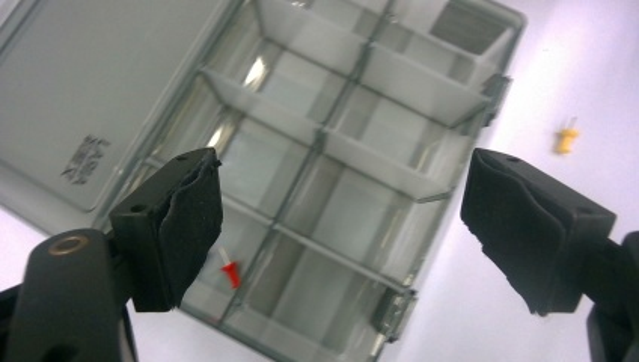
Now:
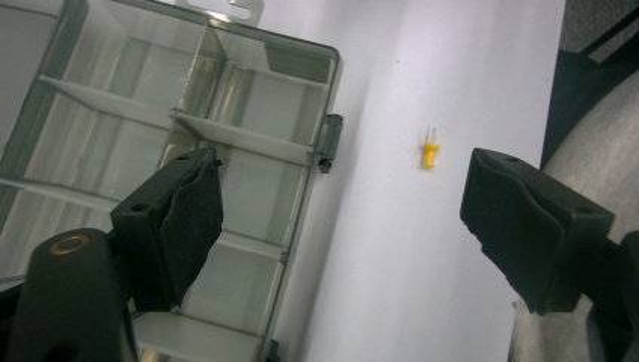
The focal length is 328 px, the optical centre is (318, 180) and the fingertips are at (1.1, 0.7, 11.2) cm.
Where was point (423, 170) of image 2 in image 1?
[555, 154]
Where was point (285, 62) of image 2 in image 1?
[453, 25]
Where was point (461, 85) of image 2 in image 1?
[605, 83]
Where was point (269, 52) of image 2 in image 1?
[445, 11]
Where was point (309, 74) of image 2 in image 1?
[469, 42]
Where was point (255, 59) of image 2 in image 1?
[421, 16]
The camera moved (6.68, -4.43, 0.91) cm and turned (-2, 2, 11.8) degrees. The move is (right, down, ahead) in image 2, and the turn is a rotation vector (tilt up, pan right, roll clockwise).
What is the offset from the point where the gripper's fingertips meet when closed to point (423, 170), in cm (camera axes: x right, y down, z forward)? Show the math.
In image 1: (555, 154)
Lens distortion: small
With the camera's turn undone = (555, 154) rotated by (2, -2, -11.8) degrees = (528, 97)
Disparity in x = 528 − 423 = 105 px
Pixels from centre = 528 − 318 = 210 px
Depth = (focal length × move right − pixels from centre × move ahead) / disparity = (328 × 6.68 − 210 × 0.91) / 105 = (2191.04 − 191.1) / 105 = 1999.94 / 105 = 19.0 cm
Right of the camera = (x − centre x) × depth / focal length = (423 − 318) × 19.0 / 328 = 6.1 cm
Down from the camera = (y − centre y) × depth / focal length = (170 − 180) × 19.0 / 328 = -0.6 cm
Offset = (right, down, depth) − fingertips = (6.1, -0.6, 19.0) − (1.1, 0.7, 11.2) = (5.0, -1.3, 7.8) cm
Would closing now pinch that exact spot? no
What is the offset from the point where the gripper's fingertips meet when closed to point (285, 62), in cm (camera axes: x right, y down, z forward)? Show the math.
In image 1: (453, 25)
Lens distortion: small
With the camera's turn undone = (453, 25) rotated by (2, -2, -11.8) degrees = (407, -11)
Disparity in x = 407 − 285 = 122 px
Pixels from centre = 407 − 318 = 89 px
Depth = (focal length × move right − pixels from centre × move ahead) / disparity = (328 × 6.68 − 89 × 0.91) / 122 = (2191.04 − 80.99) / 122 = 2110.05 / 122 = 17.3 cm
Right of the camera = (x − centre x) × depth / focal length = (285 − 318) × 17.3 / 328 = -1.7 cm
Down from the camera = (y − centre y) × depth / focal length = (62 − 180) × 17.3 / 328 = -6.2 cm
Offset = (right, down, depth) − fingertips = (-1.7, -6.2, 17.3) − (1.1, 0.7, 11.2) = (-2.8, -6.9, 6.1) cm
Would closing now pinch that exact spot? no
